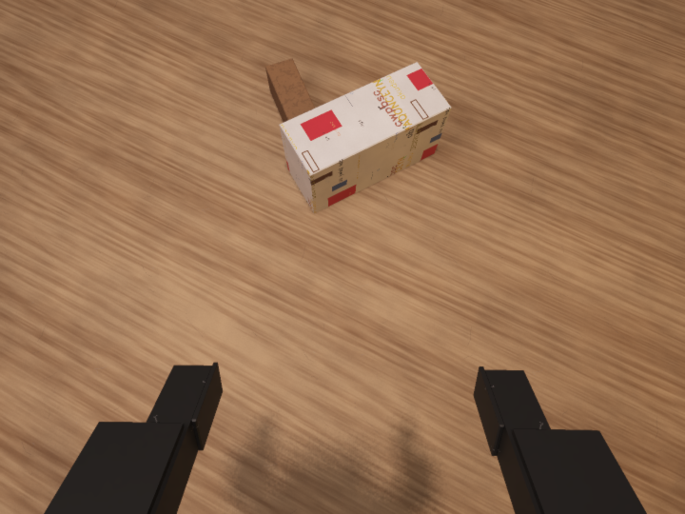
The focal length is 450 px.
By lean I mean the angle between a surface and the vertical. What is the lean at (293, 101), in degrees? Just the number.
90

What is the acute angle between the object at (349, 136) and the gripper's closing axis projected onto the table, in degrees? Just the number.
30

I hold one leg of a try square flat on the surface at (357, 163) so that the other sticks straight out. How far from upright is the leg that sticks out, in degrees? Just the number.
90

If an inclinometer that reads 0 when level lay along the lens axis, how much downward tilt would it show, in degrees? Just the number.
71

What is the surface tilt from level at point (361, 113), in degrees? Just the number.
0

